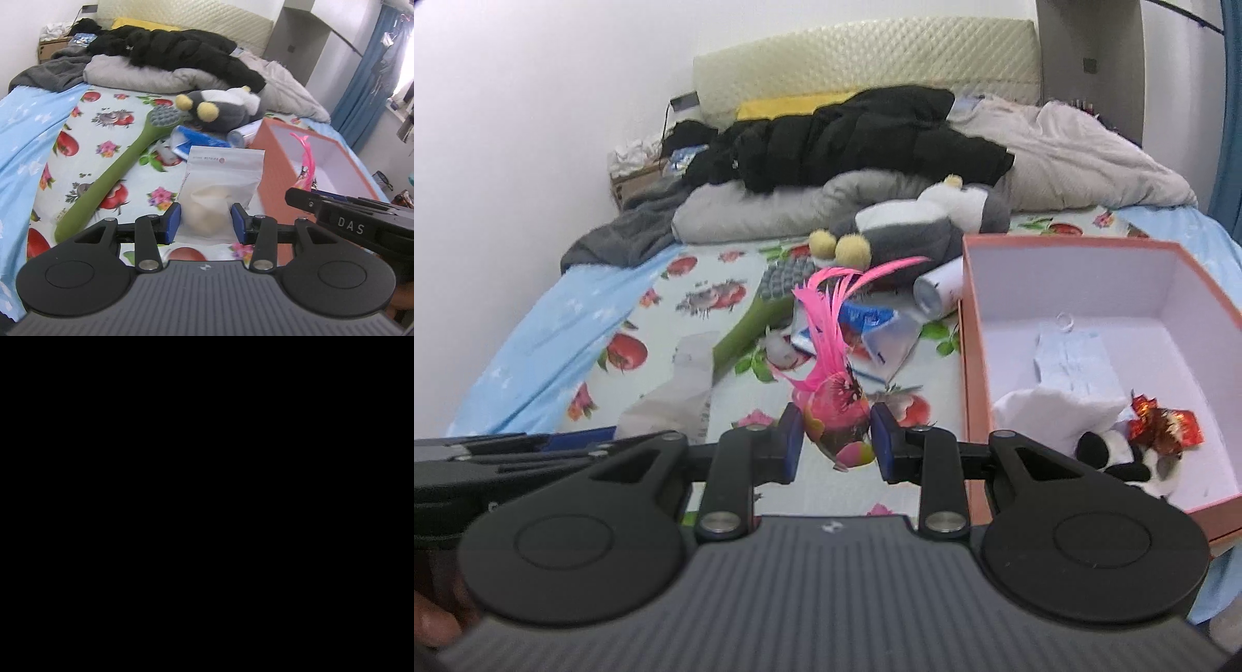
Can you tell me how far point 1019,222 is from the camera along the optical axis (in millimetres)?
662

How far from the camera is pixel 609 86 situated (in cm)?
145.4

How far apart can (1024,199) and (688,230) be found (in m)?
0.716

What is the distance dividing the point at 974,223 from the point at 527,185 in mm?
1687

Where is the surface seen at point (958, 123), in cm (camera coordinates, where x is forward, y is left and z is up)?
(97.2, -36.6, 57.8)

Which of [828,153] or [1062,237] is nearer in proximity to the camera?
[1062,237]

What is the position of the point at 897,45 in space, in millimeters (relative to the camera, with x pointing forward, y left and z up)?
(1533, -316, 1382)

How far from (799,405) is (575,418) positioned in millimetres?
386

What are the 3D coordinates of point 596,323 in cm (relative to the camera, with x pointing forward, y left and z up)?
(61.3, 43.4, -0.1)

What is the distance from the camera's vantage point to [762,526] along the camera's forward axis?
61mm

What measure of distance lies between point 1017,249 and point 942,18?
5.870 feet

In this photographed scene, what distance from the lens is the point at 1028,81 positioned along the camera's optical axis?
153.3 cm

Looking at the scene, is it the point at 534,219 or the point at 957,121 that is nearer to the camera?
the point at 957,121

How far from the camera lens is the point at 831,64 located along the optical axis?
1625 mm

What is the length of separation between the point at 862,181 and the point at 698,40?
176.2cm

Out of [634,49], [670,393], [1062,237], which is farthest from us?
[634,49]

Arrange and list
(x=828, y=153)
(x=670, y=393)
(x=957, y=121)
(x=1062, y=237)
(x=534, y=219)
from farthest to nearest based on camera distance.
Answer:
(x=534, y=219) → (x=957, y=121) → (x=828, y=153) → (x=1062, y=237) → (x=670, y=393)

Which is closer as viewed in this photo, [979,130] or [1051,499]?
[1051,499]

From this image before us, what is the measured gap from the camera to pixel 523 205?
1162mm

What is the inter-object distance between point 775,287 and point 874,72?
5.440 feet

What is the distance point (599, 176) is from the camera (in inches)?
61.30

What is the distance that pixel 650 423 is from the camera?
17.2 centimetres

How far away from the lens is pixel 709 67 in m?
1.653
